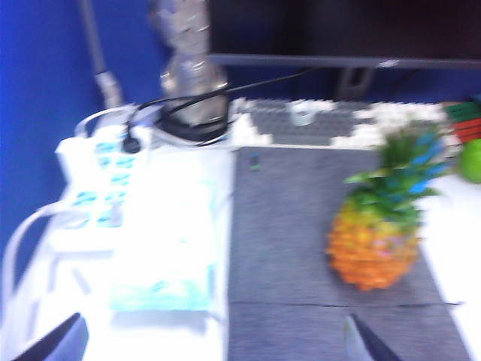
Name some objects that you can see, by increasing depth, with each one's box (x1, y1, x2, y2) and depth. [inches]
1. orange toy pineapple: [327, 124, 447, 290]; 14.9 in
2. gray mat: [229, 148, 468, 361]; 16.2 in
3. white cable: [2, 201, 66, 320]; 16.3 in
4. white power strip: [49, 124, 150, 253]; 21.0 in
5. black monitor: [208, 0, 481, 68]; 21.7 in
6. clear plastic bottle: [151, 0, 227, 126]; 21.8 in
7. black cable: [123, 68, 321, 153]; 23.1 in
8. white cable: [75, 105, 135, 138]; 24.2 in

